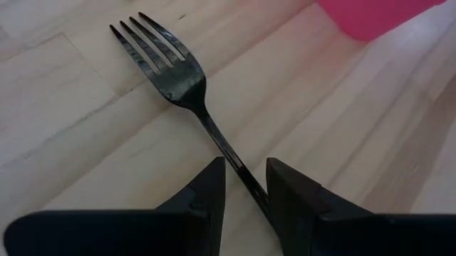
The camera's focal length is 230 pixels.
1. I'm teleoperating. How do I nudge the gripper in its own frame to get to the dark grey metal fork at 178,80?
Left 1.4 in, then up 1.6 in, then forward 0.6 in
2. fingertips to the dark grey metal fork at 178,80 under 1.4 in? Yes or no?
No
